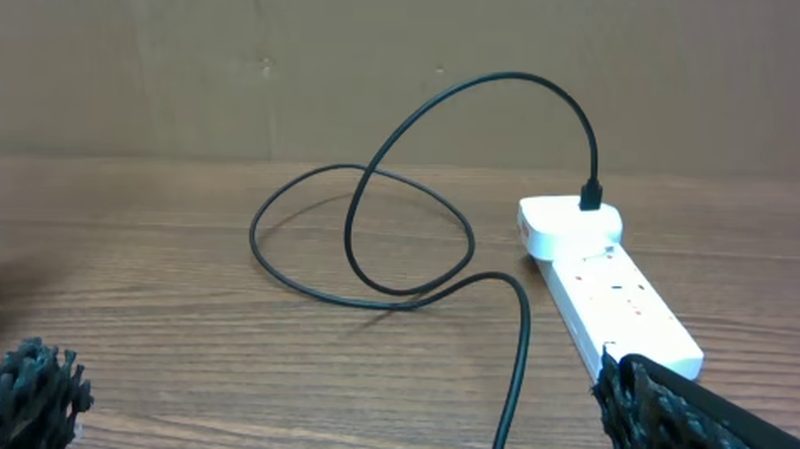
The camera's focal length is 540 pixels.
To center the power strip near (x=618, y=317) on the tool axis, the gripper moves 17.2 centimetres right and 15.4 centimetres down.
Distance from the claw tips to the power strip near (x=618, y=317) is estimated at 31.2 centimetres.
